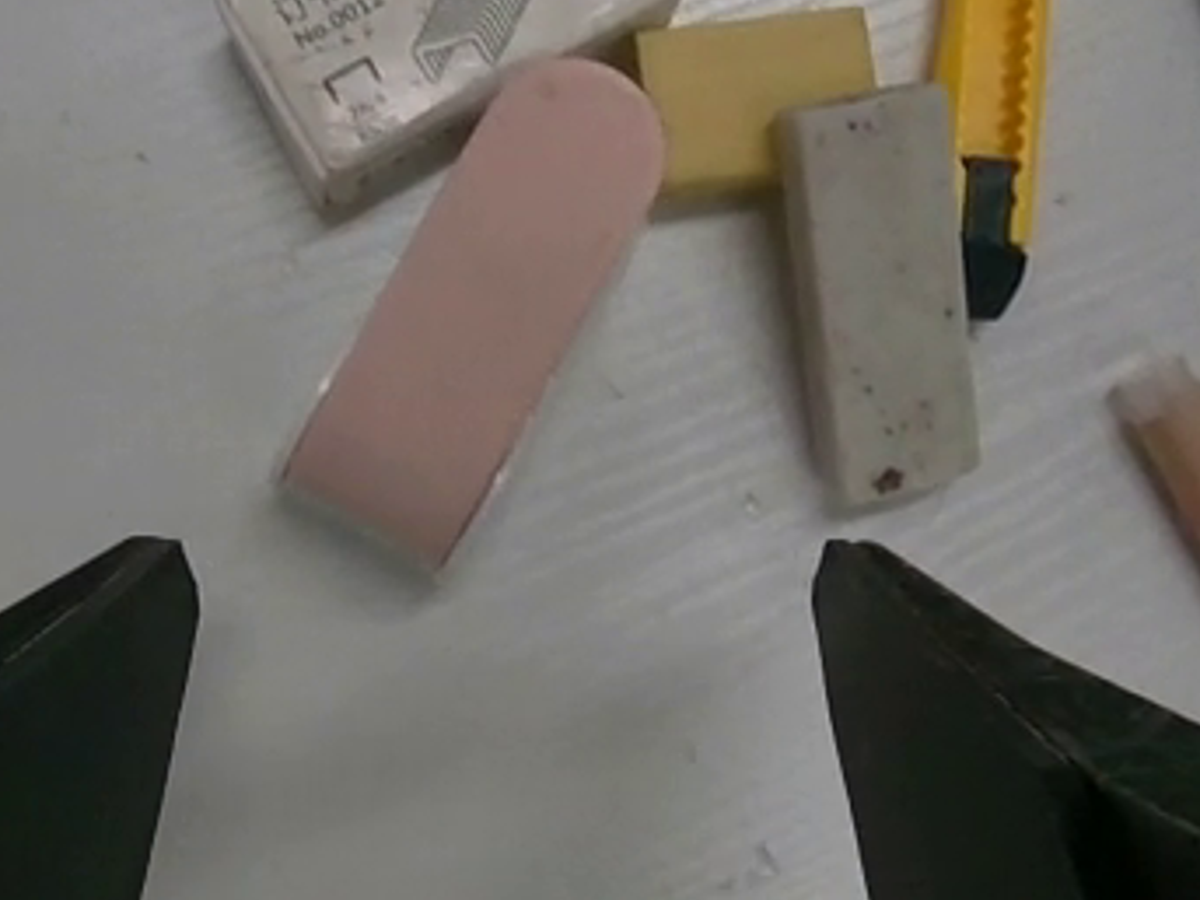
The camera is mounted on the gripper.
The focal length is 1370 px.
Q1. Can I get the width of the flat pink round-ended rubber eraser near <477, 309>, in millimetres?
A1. 23 millimetres

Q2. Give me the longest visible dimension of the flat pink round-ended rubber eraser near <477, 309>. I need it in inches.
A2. 2.5 inches

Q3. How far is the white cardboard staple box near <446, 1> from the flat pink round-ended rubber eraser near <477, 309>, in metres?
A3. 0.046 metres

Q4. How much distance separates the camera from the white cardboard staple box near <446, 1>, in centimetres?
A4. 18.0 centimetres

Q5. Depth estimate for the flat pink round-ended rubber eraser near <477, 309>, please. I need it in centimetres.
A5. 16.3 centimetres

